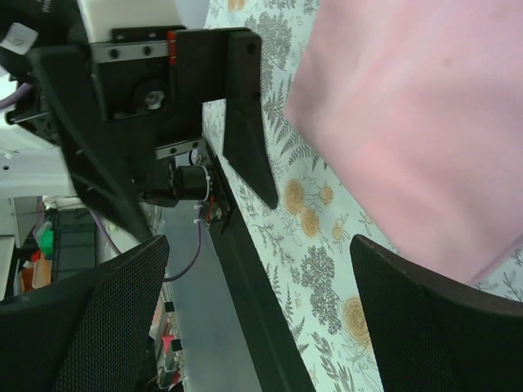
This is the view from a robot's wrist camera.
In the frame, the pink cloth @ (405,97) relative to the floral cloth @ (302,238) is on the right.
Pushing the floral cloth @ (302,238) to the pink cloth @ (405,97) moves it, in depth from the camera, closer
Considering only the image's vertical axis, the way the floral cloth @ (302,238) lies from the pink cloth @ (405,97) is down.
